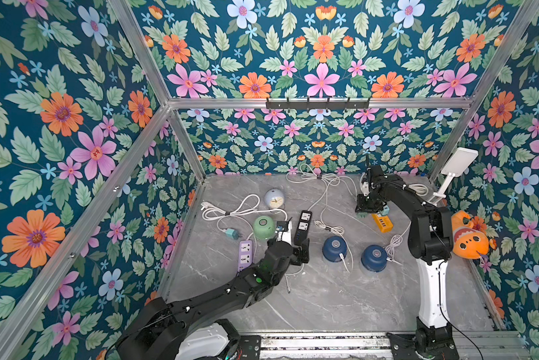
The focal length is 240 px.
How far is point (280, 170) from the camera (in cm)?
124.6
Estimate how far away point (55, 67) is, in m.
0.55
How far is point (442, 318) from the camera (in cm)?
64.5
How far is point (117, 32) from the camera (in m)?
0.73
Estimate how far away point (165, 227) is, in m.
0.98
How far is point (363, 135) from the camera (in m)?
1.09
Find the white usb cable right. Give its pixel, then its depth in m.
(338, 229), 1.009 m
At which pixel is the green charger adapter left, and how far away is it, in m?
(232, 234), 0.972 m
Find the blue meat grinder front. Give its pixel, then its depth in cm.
(373, 257), 83.2 cm
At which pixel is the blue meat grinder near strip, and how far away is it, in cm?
(333, 247), 85.7 cm
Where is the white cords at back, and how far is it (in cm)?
(305, 174), 122.4 cm
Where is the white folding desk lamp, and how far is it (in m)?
(461, 159), 0.838 m
